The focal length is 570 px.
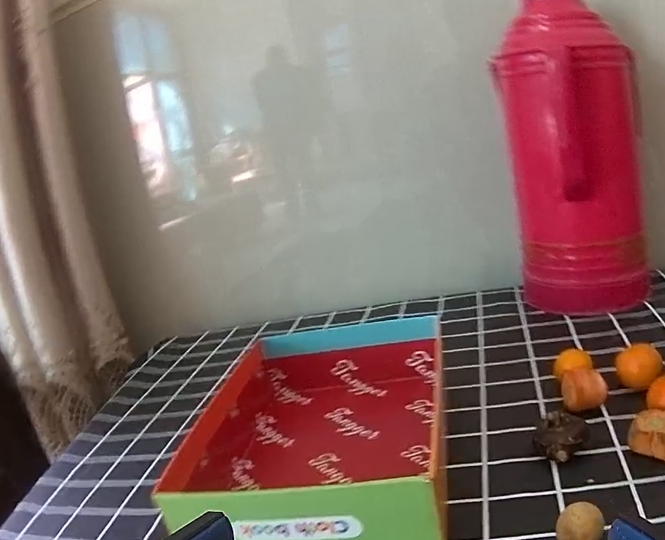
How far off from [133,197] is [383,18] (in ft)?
1.36

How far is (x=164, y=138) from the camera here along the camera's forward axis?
75.7 centimetres

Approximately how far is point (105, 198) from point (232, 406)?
49.5 cm

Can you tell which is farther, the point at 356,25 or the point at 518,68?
the point at 356,25

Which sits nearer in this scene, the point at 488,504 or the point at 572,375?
the point at 488,504

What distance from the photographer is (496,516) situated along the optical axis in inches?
11.70

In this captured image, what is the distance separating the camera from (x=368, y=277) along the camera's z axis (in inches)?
29.18

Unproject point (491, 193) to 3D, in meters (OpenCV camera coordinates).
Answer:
(0.192, -0.098, 0.683)

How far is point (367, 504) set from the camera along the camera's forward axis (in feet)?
0.89

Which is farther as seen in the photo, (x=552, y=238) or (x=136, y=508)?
(x=552, y=238)

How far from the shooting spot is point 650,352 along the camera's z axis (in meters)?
0.38

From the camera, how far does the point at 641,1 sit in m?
0.58

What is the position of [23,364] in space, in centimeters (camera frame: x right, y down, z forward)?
(-42.9, 10.7, 69.7)

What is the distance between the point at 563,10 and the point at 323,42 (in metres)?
0.30

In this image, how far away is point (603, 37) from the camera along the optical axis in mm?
487

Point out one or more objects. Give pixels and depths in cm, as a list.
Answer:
- tall red thermos [580,157]: 49.0 cm
- small tan round fruit [578,525]: 24.8 cm
- open cardboard box [301,525]: 28.2 cm

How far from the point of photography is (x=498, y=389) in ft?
1.46

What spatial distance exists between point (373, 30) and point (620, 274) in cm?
41.2
